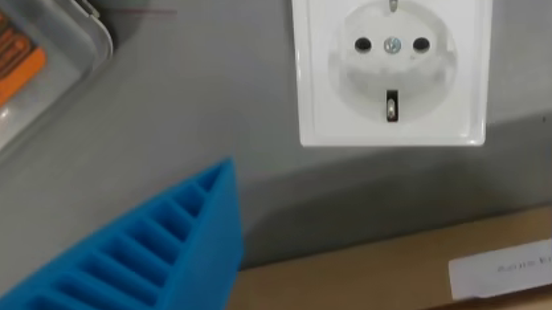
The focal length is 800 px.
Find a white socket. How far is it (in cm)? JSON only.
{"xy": [391, 0], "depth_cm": 24.1}
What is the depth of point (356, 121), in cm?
25.3
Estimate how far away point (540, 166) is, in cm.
31.8
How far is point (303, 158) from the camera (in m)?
0.315
